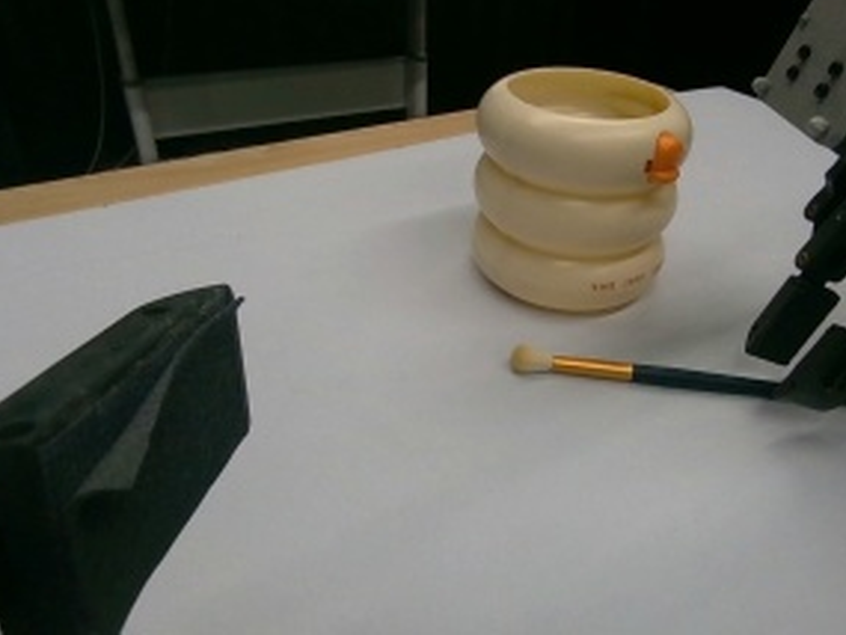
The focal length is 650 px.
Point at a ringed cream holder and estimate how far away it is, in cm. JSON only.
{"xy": [586, 129], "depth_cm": 27.3}
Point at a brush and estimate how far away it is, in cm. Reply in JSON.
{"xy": [529, 360], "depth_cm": 28.3}
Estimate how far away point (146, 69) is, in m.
1.493
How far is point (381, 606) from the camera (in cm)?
19.3
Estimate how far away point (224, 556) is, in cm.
20.3
